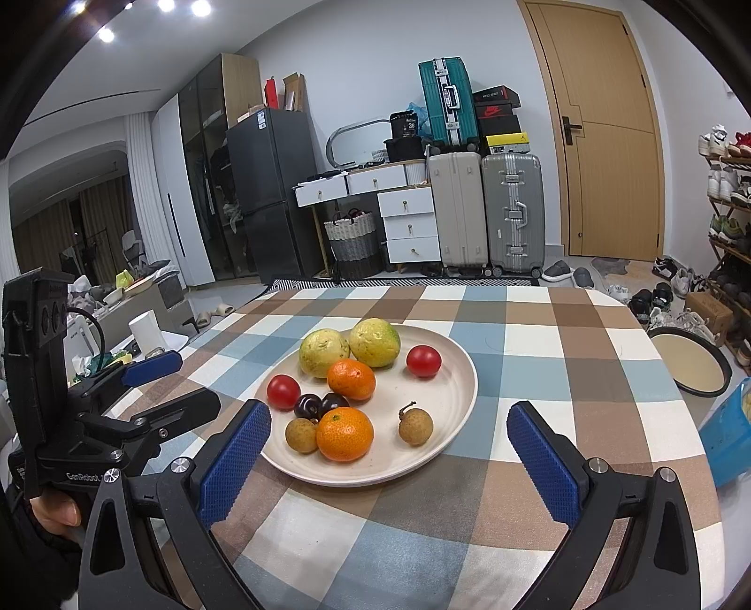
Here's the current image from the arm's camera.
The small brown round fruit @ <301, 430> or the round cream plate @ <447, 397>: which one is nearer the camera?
The small brown round fruit is nearer.

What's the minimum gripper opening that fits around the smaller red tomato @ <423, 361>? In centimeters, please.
Somewhere near 3.1 cm.

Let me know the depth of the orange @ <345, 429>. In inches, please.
Around 7.1 in.

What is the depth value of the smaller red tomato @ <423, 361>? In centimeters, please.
Somewhere near 25.2 cm.

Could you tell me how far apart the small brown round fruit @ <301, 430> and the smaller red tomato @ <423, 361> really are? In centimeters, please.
Around 12.0 cm, point to point.

